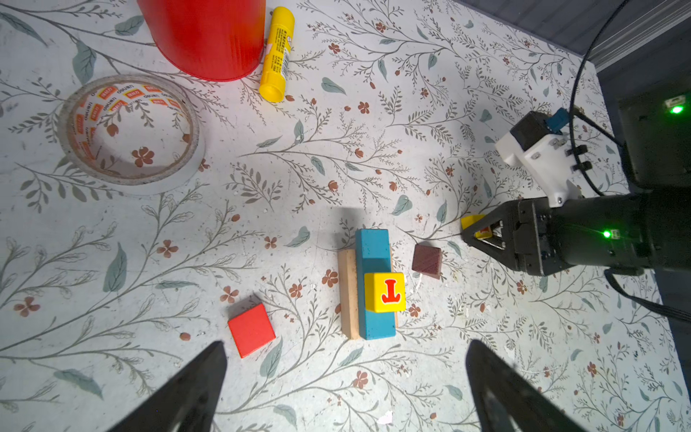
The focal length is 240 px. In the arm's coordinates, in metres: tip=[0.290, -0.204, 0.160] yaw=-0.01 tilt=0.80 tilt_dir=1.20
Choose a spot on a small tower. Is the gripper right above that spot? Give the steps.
Small tower: at (373, 262)
Spot straight below the gripper: (289, 317)
Offset right in the image ~ 0.067 m
Offset up in the image ~ 0.045 m
Image right, in the arm's axes = (cos(yaw), sin(yaw)) = (cos(-0.01), sin(-0.01)) = (1.000, -0.010)
Image up, in the arm's axes = (-sin(yaw), cos(yaw)) = (0.010, 1.000)
Move = offset right * image right + offset up * image up = 0.067 * (1.000, -0.010) + 0.045 * (0.010, 1.000) = (0.067, 0.044) m
Goal = tip + move = (0.290, -0.204) + (0.067, 0.044) = (0.357, -0.160) m
Length of the move = sqrt(0.067**2 + 0.044**2) = 0.080 m
Lined up (within 0.02 m)? 0.080 >= 0.02, so no
